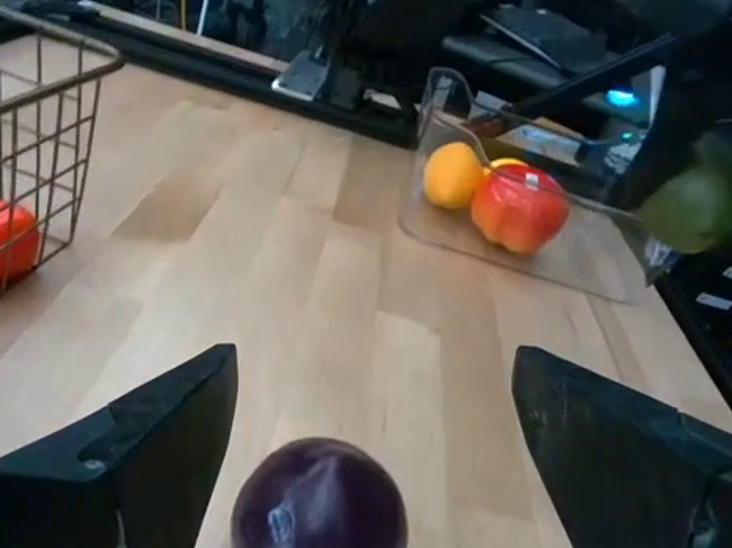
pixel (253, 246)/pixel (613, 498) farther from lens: pixel (253, 246)
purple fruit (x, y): (315, 498)
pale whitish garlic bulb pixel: pale whitish garlic bulb not found
